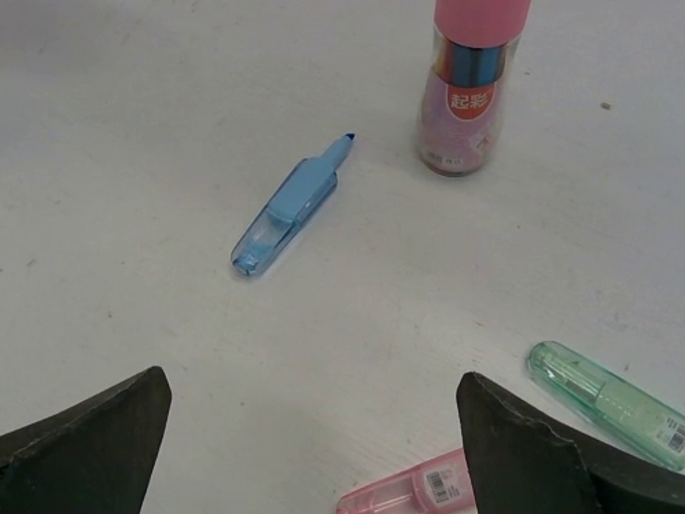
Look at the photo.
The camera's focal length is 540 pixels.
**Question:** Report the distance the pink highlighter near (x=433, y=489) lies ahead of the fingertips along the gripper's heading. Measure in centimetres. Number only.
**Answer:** 1.5

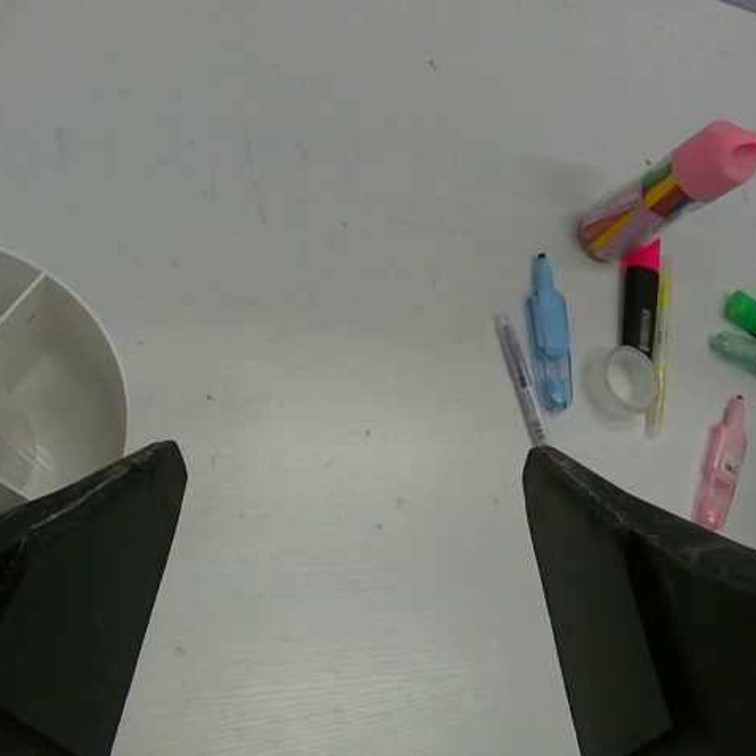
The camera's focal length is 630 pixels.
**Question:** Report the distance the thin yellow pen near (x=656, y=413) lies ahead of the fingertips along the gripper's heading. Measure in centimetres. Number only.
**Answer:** 19.7

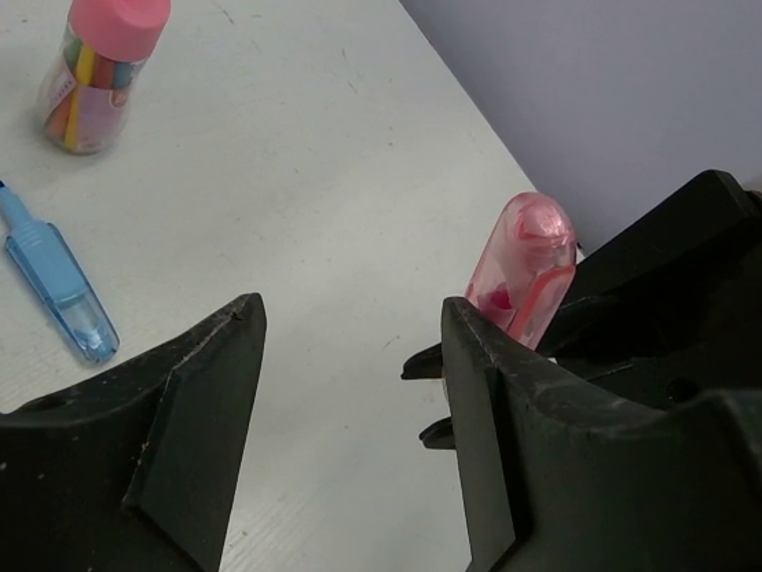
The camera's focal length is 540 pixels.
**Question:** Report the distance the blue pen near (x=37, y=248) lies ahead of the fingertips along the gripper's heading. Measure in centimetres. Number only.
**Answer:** 10.0

